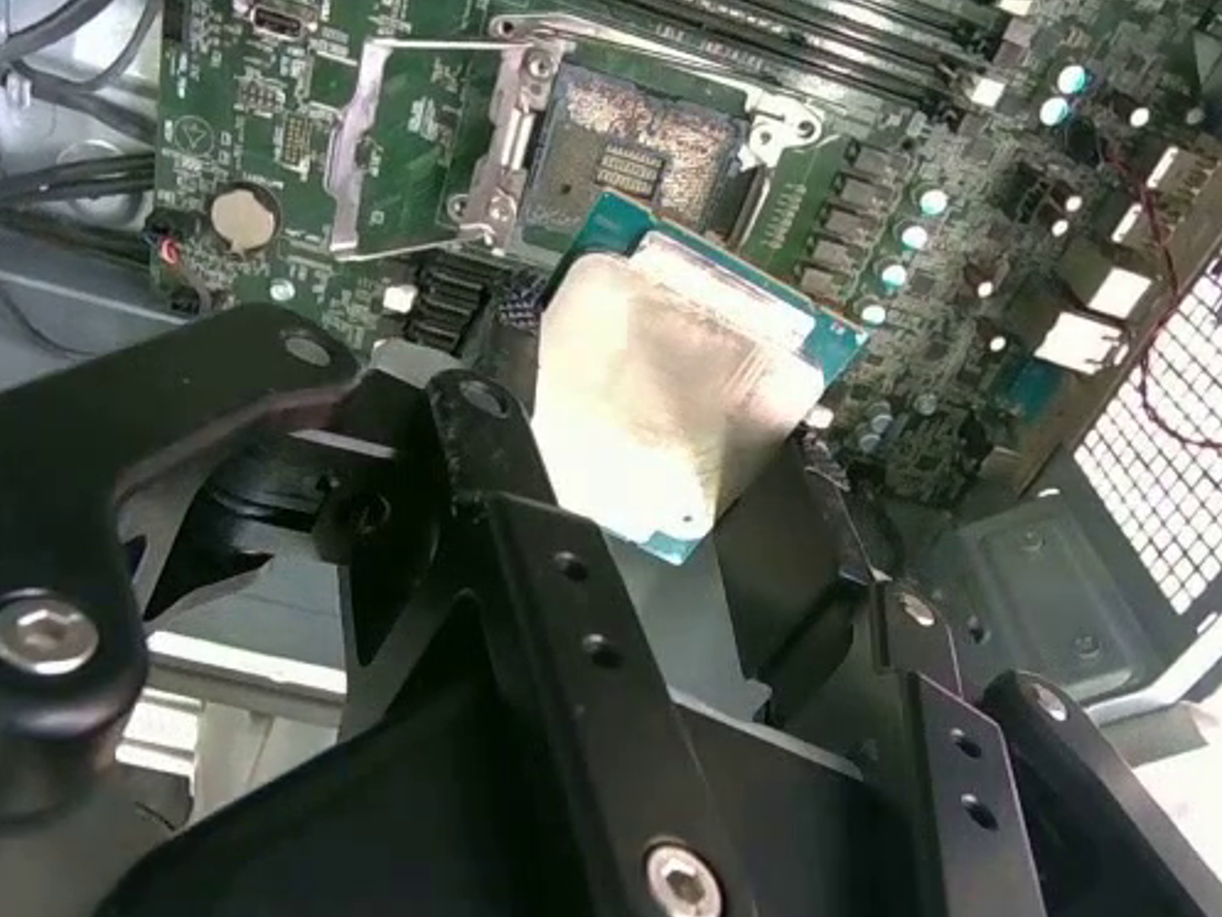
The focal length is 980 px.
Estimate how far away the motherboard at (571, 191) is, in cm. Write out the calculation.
Actual size ~ 32.0 cm
Opposite edges: (158, 191), (1198, 191)
Size in the image = 1198 - 158 = 1040 px
Distance from the camera = focal length * actual size / size in the image = 980 * 32.0 / 1040 = 30.2 cm
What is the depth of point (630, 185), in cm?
30.5
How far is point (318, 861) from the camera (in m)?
0.060
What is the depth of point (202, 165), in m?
0.306
